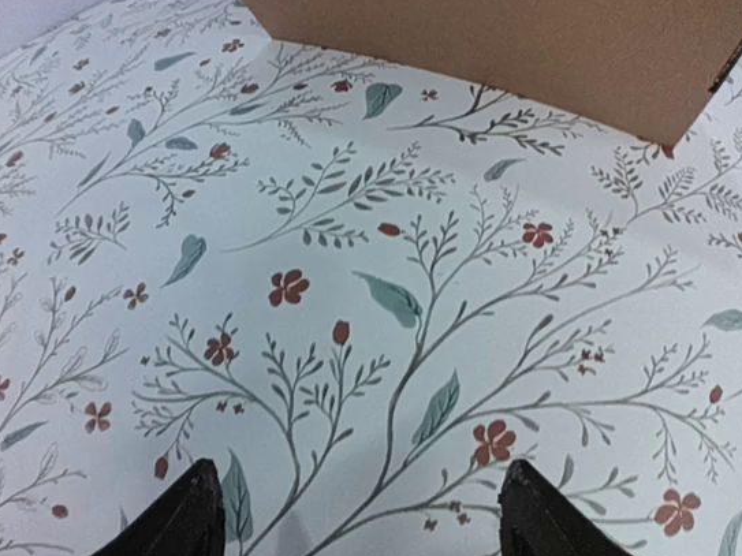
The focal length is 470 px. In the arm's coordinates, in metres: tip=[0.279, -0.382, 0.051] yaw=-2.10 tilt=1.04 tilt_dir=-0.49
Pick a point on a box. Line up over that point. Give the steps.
Box: at (618, 26)
Spot straight below the gripper: (373, 502)
Offset right in the picture ≈ 0.105 m
Offset up in the picture ≈ 0.152 m
Picture right, in the arm's axes = (cos(yaw), sin(yaw)) = (cos(-2.10), sin(-2.10)) = (-0.505, -0.863)
Picture up, in the arm's axes = (-sin(yaw), cos(yaw)) = (0.863, -0.505)
Move = offset right × picture right + offset up × picture up = 0.105 × (-0.505, -0.863) + 0.152 × (0.863, -0.505) = (0.078, -0.167) m
Goal = tip + move = (0.279, -0.382) + (0.078, -0.167) = (0.357, -0.549) m
Length of the move = √(0.078² + (-0.167)²) = 0.184 m
Lined up to begin with (within 0.02 m)? 0.184 ≥ 0.02, so no
